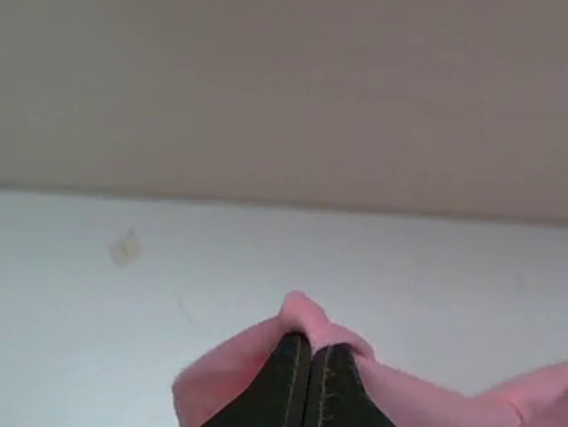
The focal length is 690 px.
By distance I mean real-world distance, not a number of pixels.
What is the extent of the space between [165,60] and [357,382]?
0.421 metres

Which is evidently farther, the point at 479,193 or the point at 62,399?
the point at 479,193

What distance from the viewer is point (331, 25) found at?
18.63 inches

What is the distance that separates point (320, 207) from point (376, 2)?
0.835 ft

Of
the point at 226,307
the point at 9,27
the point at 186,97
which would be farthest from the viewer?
the point at 226,307

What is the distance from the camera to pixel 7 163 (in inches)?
23.52

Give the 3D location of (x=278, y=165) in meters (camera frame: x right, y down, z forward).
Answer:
(-0.004, -0.041, 0.613)

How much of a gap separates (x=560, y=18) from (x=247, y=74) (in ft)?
0.733

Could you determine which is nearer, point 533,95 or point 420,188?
point 533,95

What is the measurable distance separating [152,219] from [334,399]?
543mm

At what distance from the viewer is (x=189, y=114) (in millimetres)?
549

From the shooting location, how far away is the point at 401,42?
1.605 ft

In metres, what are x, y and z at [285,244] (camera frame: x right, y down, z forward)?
(0.003, 0.029, 0.645)

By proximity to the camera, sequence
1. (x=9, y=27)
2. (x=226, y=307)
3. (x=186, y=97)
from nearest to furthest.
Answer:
(x=9, y=27)
(x=186, y=97)
(x=226, y=307)

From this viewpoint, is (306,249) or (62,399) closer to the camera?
(62,399)

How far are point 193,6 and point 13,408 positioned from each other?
12.78 inches

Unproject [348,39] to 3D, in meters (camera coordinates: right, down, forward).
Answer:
(0.046, -0.120, 0.485)

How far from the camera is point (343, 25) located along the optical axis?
47.3 cm

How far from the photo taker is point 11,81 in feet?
1.683

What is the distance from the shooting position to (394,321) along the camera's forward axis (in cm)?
62.8

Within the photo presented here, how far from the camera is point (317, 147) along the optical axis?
1.948ft

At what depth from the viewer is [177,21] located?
1.536 feet

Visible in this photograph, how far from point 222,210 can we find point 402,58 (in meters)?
0.232
